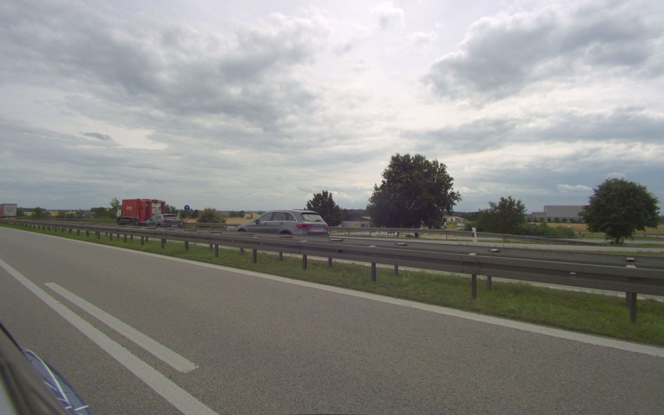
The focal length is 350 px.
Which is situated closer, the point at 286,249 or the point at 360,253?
the point at 360,253

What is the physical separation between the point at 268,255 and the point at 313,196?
55686 millimetres

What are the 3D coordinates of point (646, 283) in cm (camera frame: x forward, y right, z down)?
(407, 376, 88)

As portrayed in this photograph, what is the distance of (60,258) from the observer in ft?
37.9

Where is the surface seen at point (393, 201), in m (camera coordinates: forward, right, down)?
(45.02, 8.73, -0.67)

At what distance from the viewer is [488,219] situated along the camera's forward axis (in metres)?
66.5

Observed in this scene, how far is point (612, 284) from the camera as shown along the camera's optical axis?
13.9 ft

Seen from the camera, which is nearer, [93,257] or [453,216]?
[93,257]

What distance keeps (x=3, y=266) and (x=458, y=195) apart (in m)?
39.4

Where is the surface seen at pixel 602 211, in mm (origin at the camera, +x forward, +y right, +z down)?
(39169, 31362, 550)

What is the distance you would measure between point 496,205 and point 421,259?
2613 inches

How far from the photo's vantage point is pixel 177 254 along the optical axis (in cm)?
1157

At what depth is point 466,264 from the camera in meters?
5.45

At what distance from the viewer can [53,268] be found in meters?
9.30

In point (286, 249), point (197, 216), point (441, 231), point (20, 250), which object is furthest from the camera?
point (197, 216)

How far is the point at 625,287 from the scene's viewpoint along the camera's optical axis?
422cm

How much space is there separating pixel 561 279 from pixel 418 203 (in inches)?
1298

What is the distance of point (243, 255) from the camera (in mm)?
11813

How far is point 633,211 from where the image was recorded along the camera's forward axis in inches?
1496

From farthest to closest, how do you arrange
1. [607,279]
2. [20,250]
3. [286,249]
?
1. [20,250]
2. [286,249]
3. [607,279]

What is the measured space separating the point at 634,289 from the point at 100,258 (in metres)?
13.0

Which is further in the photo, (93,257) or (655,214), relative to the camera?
(655,214)

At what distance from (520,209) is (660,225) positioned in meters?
25.2
